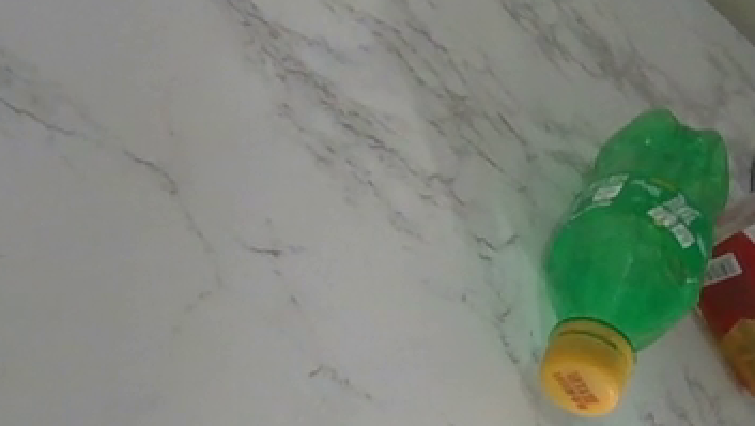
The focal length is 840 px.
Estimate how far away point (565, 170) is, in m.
0.400
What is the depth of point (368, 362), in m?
0.271
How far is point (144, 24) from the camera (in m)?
0.258
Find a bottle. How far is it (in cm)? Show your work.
Position in the image: (629, 247)
Edge pixels: (558, 229), (696, 298)
Span in pixels = √((696 − 558)² + (298 − 229)²) = 154 px
True span ≈ 5.9 cm
Depth = focal length × true span ÷ span in pixels = 840 × 5.9 ÷ 154 = 32.2 cm
